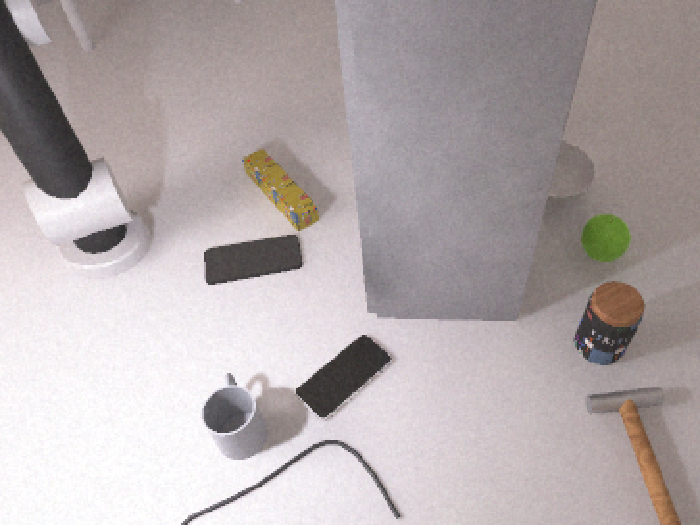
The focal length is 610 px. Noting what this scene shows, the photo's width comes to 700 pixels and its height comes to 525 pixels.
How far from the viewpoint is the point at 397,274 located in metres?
0.887

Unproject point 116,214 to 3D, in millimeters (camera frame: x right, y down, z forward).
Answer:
(-357, -74, 1013)

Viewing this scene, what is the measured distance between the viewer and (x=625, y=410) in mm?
817

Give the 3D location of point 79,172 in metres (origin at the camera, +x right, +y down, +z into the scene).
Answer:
(-0.393, -0.133, 0.972)

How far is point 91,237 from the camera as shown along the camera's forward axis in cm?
104.4

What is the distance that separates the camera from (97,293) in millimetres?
1064

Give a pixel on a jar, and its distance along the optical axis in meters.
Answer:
(608, 322), 0.807 meters

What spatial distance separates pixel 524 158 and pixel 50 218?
707mm

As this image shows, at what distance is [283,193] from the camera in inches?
44.17

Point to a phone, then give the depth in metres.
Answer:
(252, 258), 1.073 metres

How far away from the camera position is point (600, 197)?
43.73 inches

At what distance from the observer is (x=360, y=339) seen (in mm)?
951

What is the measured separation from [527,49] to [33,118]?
67.1 cm

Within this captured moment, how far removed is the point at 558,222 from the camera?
108.0 cm

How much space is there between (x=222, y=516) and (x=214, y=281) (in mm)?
385

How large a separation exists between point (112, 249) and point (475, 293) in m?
0.609
